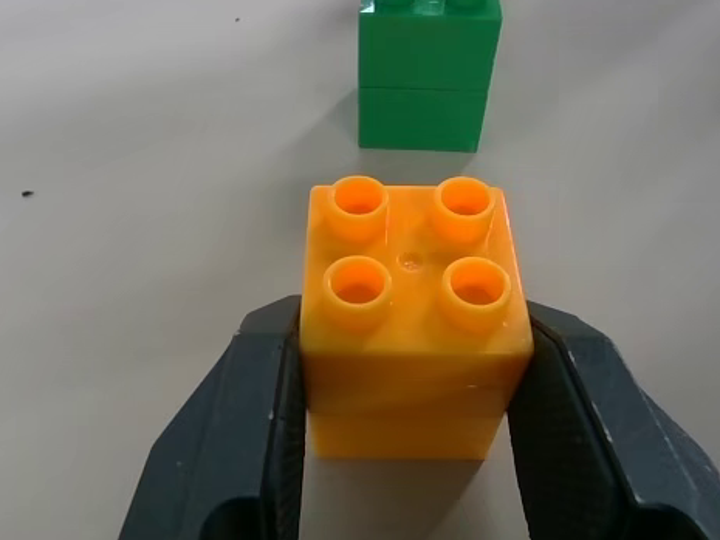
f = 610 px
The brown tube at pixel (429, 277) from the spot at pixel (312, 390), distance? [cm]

Brown tube not found.

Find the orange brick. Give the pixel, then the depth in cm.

(411, 324), 8.2 cm

